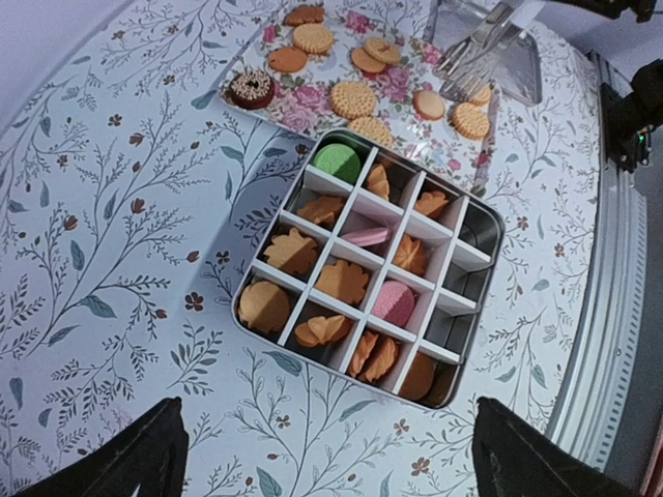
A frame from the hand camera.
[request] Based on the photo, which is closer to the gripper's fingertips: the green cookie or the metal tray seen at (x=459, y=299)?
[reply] the metal tray
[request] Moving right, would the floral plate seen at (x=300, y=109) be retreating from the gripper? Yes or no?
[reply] no
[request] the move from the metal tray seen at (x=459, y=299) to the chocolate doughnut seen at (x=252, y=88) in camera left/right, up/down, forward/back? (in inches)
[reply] 7.1 inches left; 7.8 inches up; 2.2 inches forward
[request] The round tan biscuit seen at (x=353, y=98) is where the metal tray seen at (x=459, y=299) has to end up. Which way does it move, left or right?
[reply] left
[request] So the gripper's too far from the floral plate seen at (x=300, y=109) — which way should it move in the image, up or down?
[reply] up
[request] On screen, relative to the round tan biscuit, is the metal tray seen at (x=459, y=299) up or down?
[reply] down
